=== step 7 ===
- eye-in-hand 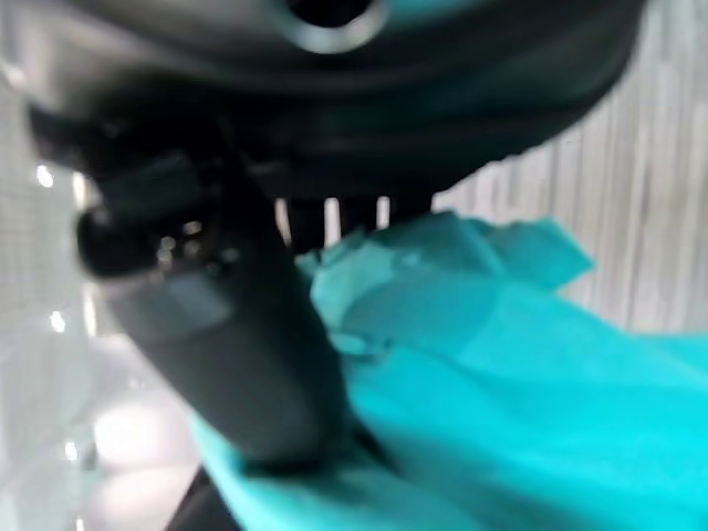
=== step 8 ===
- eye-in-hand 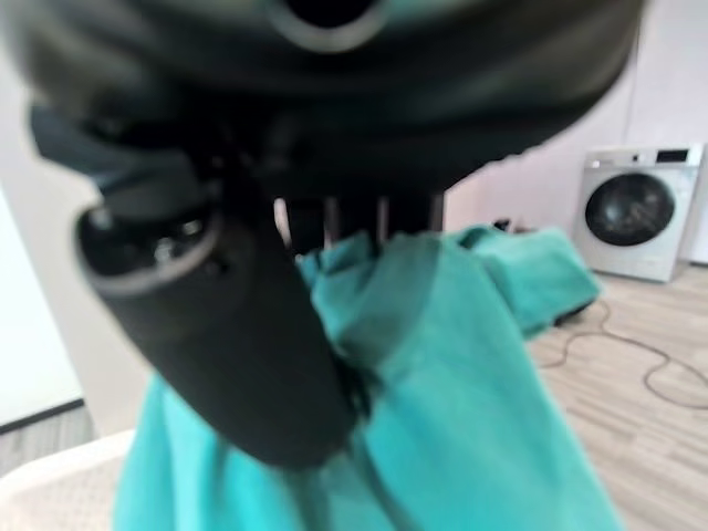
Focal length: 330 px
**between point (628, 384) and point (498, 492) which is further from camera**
Point (628, 384)

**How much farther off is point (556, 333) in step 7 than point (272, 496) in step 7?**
24 mm

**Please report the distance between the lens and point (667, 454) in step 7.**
86 mm

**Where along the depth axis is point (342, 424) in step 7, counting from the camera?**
79 mm

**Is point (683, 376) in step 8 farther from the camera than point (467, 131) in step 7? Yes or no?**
Yes

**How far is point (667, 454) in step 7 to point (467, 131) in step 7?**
100 mm

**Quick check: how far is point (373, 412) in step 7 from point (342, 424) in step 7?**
12 mm

